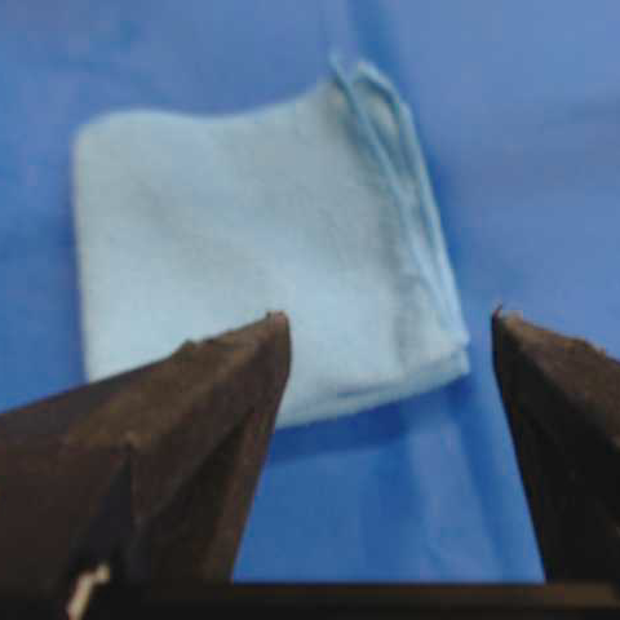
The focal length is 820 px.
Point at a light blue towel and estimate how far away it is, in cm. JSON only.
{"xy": [293, 207], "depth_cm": 34.5}
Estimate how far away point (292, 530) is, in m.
0.302
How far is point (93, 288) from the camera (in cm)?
33.4
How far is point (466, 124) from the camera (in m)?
0.371
